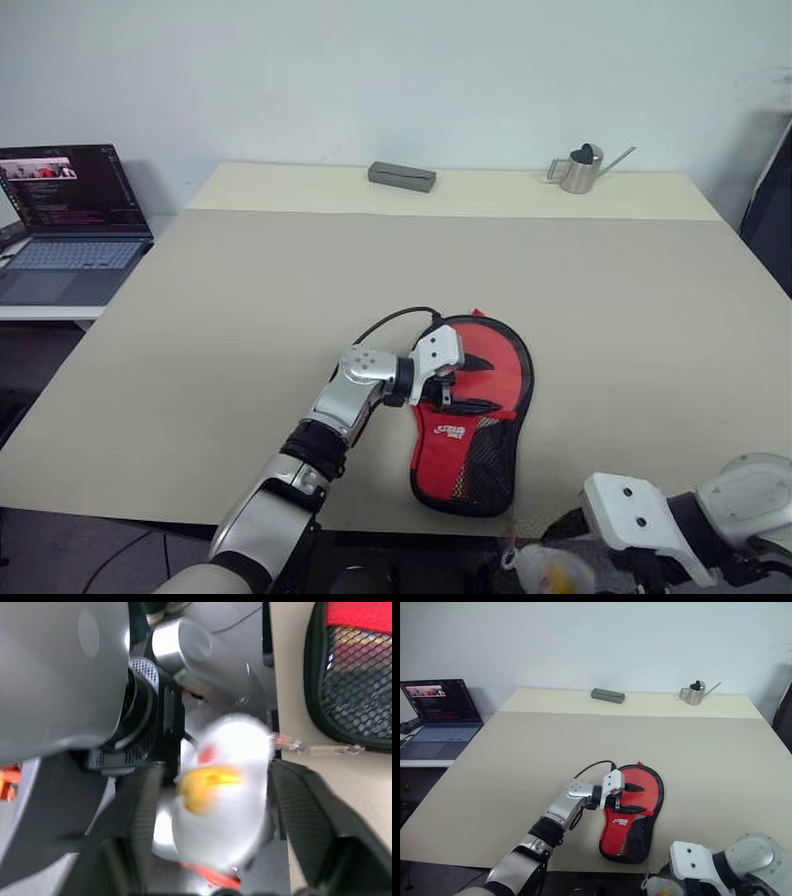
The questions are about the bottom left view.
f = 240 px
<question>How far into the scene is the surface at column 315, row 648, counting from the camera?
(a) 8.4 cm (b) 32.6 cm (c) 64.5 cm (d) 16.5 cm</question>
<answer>d</answer>
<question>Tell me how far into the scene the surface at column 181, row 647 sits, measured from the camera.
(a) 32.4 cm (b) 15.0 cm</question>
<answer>a</answer>
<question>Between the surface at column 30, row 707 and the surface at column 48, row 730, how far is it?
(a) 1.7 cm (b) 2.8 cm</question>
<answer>a</answer>
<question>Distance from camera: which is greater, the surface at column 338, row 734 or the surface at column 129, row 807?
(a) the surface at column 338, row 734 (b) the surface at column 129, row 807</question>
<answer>a</answer>
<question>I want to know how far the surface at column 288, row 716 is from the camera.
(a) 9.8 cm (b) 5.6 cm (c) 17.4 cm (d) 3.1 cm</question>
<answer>c</answer>
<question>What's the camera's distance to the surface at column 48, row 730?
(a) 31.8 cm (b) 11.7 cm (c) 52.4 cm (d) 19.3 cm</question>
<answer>b</answer>
